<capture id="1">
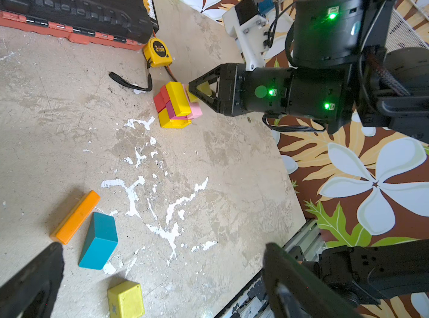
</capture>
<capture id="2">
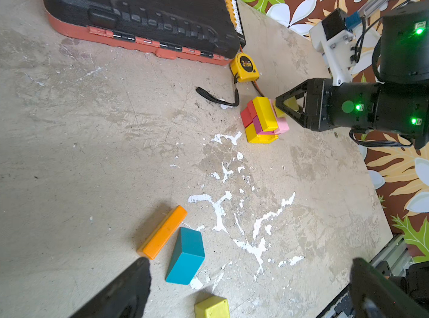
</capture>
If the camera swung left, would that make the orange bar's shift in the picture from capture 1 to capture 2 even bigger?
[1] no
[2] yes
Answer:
[2]
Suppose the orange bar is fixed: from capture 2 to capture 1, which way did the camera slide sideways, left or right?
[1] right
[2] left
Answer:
[1]
